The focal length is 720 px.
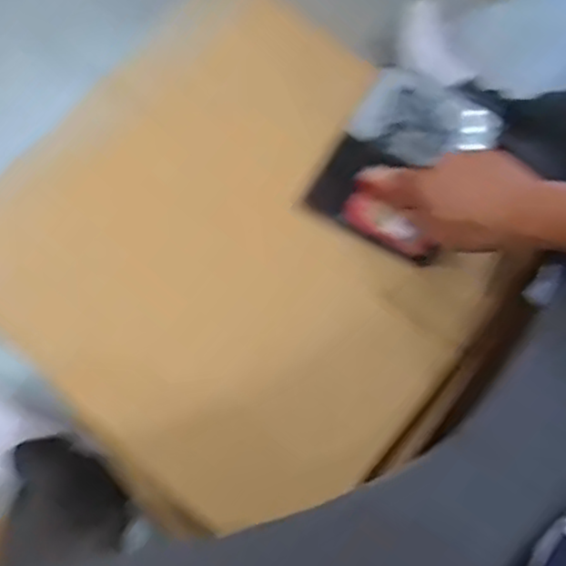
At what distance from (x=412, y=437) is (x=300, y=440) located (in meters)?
0.118

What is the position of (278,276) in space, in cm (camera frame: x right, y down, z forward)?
(-0.5, -0.7, 74.9)

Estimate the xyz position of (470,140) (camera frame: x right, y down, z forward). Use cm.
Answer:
(19.6, -14.9, 78.0)

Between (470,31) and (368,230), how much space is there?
665 millimetres

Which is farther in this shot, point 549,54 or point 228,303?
point 549,54

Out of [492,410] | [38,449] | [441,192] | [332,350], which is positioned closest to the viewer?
[492,410]

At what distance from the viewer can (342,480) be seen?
68.5cm

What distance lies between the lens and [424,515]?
53.5 centimetres

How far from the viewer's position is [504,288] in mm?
726

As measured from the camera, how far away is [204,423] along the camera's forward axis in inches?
27.82

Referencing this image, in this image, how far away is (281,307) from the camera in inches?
29.15

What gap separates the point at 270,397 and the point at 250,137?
0.280 m

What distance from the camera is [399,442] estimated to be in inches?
28.91

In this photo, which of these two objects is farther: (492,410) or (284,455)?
(284,455)

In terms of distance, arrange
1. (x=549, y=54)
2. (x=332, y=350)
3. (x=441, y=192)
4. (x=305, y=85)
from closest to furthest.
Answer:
(x=441, y=192) < (x=332, y=350) < (x=305, y=85) < (x=549, y=54)

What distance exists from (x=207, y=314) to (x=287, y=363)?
3.80 inches

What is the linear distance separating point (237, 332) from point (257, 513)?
0.178 m

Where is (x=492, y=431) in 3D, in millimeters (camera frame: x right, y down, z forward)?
(152, 108, 537)

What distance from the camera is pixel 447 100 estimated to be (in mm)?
787

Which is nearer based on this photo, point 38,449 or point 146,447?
point 146,447

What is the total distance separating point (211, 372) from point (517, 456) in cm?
31.1

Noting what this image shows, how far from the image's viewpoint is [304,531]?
1.747 feet

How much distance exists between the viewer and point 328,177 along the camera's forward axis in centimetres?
72.0
